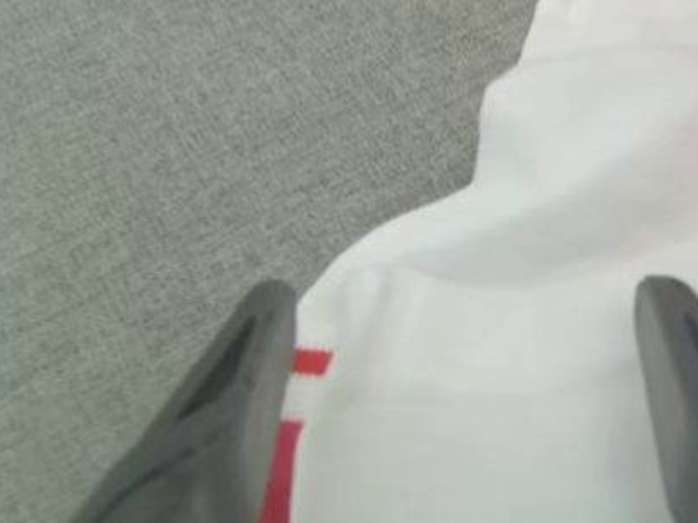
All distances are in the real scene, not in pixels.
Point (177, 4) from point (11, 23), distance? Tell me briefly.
I'd say 3.6 centimeters.

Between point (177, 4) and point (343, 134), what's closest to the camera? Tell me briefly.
Point (343, 134) is closest.

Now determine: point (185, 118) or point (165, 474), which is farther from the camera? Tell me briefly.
Point (185, 118) is the farther one.

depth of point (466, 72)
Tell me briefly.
Roughly 15.6 centimeters from the viewpoint.

